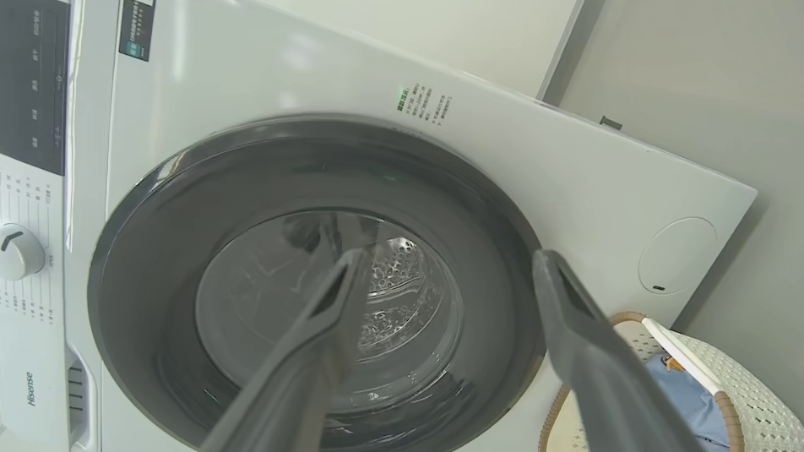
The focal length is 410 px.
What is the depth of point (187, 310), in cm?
42.5
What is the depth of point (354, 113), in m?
0.369
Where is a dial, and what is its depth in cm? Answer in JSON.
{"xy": [10, 252], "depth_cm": 37.2}
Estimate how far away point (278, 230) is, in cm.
42.5
